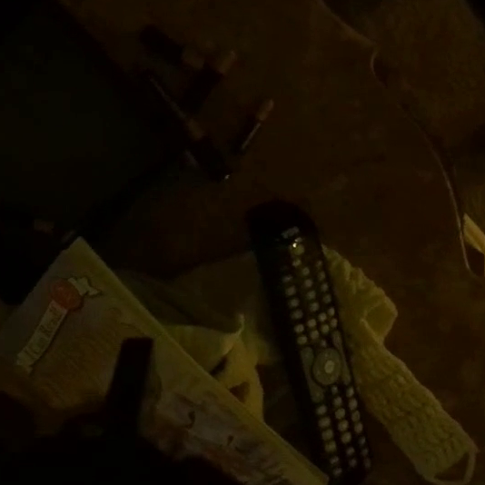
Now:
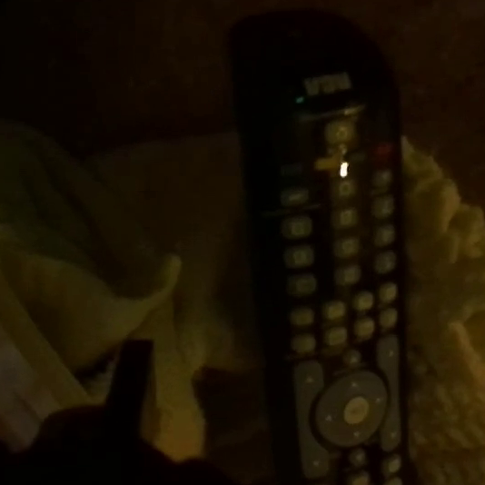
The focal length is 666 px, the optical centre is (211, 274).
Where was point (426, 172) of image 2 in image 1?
[334, 257]
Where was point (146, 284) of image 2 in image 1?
[231, 328]
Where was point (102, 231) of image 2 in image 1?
[191, 312]
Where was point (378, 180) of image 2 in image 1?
[317, 265]
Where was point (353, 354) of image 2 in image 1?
[323, 341]
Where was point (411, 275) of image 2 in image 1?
[338, 302]
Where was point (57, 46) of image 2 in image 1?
[143, 228]
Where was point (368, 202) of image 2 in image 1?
[315, 275]
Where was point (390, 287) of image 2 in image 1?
[331, 309]
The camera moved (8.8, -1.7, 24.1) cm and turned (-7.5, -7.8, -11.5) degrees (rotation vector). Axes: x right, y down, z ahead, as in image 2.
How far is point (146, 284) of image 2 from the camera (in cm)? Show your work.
Same point in image 1: (231, 328)
Lens distortion: small
Corrected for the turn = (231, 328) rotated by (7.5, 7.8, 11.5) degrees = (319, 253)
Parallax in x = 319 − 146 = 173 px
Pixels from centre = 319 − 211 = 108 px
Depth = (focal length × move right − pixels from centre × move ahead) ÷ parallax = (666 × 8.8 − 108 × 24.1) ÷ 173 = (5860.8 − 2602.8) ÷ 173 = 3258 ÷ 173 = 18.8 cm
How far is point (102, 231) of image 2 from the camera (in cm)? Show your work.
Same point in image 1: (191, 312)
Lens distortion: small
Corrected for the turn = (191, 312) rotated by (7.5, 7.8, 11.5) degrees = (283, 229)
Parallax in x = 283 − 102 = 181 px
Pixels from centre = 283 − 211 = 72 px
Depth = (focal length × move right − pixels from centre × move ahead) ÷ parallax = (666 × 8.8 − 72 × 24.1) ÷ 181 = (5860.8 − 1735.2) ÷ 181 = 4125.6 ÷ 181 = 22.8 cm
